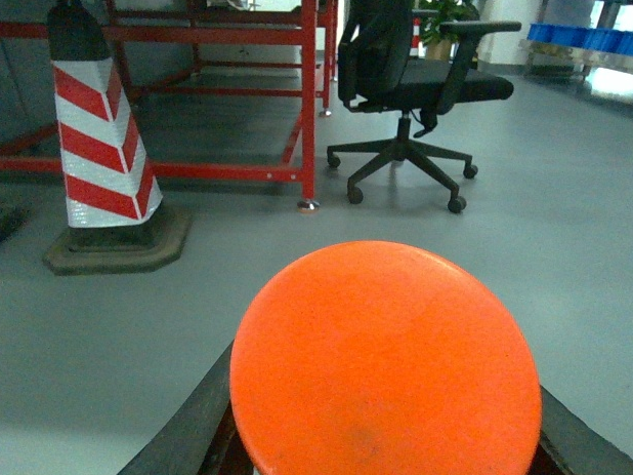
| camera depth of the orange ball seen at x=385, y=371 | 0.06m |
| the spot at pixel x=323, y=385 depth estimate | 0.06m |
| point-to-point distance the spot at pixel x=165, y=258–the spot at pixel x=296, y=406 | 1.17m |
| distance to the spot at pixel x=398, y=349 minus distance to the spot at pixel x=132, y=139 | -1.08m |
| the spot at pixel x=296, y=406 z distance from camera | 0.06m |
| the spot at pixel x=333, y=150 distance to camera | 1.81m |
